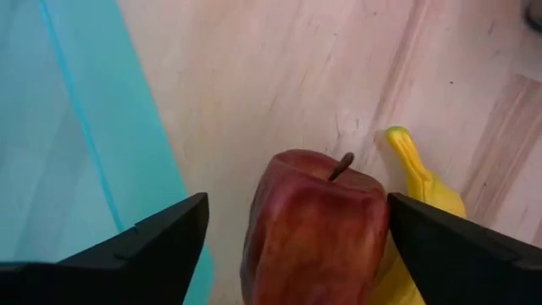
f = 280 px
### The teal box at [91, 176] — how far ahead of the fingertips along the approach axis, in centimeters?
About 3.4 cm

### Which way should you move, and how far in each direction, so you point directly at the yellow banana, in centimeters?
Right: 4.2 cm, then down: 3.8 cm

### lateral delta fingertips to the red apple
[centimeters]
Right: 0.3 cm

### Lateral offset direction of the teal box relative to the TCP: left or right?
Left

